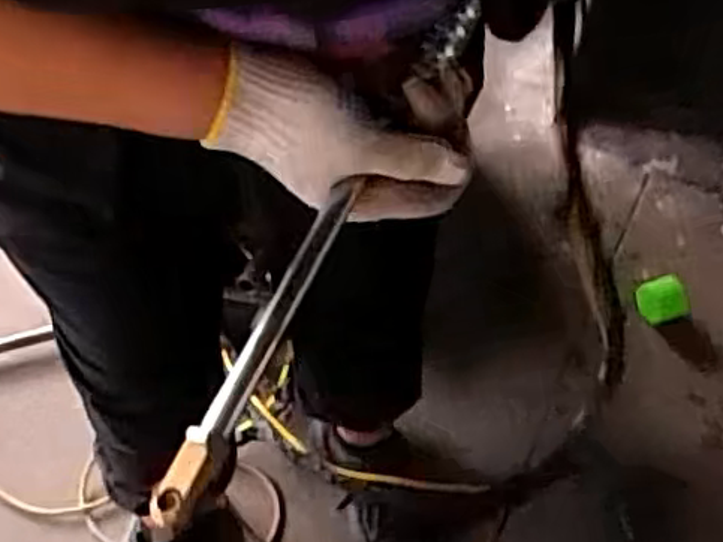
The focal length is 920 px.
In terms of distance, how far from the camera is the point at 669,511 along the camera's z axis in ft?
4.308

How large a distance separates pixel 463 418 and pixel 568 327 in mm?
225

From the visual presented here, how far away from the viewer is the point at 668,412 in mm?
1418

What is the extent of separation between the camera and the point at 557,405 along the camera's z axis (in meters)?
1.390

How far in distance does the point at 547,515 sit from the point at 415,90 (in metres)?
0.914

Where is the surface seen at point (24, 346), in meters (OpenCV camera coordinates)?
(-0.511, 0.114, 1.366)

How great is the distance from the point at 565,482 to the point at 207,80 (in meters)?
0.982

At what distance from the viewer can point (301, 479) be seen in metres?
1.250

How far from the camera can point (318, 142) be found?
0.517 m

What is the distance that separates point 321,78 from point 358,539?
0.848 meters

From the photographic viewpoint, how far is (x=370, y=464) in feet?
4.184

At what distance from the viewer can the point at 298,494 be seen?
124.6 cm

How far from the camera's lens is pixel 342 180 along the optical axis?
0.535 meters

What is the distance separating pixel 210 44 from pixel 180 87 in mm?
30

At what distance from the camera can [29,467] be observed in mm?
1274

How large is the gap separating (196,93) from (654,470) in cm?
104.3

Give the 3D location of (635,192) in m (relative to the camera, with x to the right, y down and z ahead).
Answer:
(0.501, -0.144, 1.749)

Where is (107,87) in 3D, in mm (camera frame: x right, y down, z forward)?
(-143, -103, 511)
